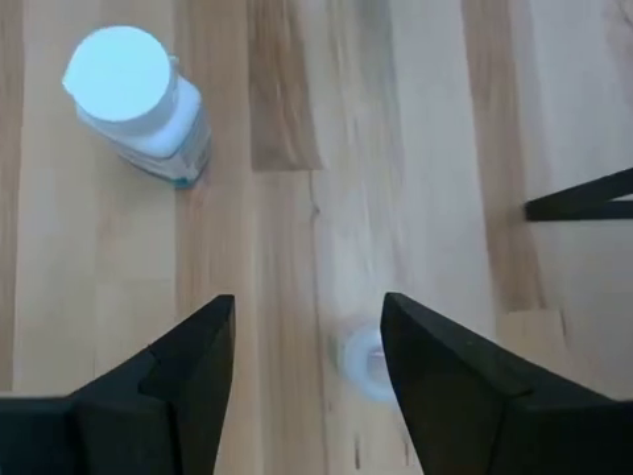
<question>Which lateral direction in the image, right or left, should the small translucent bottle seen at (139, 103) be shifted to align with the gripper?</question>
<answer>right</answer>
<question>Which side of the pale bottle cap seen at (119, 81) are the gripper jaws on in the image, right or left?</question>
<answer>right</answer>
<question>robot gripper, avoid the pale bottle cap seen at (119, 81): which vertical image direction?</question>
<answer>down</answer>
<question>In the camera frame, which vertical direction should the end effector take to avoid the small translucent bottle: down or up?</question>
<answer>down</answer>
